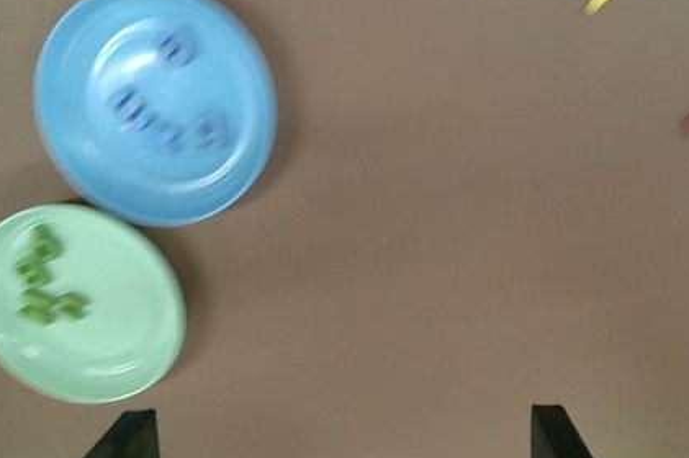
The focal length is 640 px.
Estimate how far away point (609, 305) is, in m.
0.562
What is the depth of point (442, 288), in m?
0.568
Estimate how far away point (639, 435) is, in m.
0.599
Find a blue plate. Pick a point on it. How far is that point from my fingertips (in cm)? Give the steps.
Where the fingertips would meet: pixel (344, 418), depth: about 16.4 cm
Blue plate: pixel (156, 107), depth: about 53.2 cm
Forward = object depth - fingertip depth = 53.2 - 16.4 = 36.8 cm
Right of the fingertips: about -18.3 cm
Down from the fingertips: about -12.7 cm
Straight-line distance = sqrt(forward^2 + right^2 + down^2) = sqrt(36.8^2 + (-18.3)^2 + (-12.7)^2) = 43.0 cm
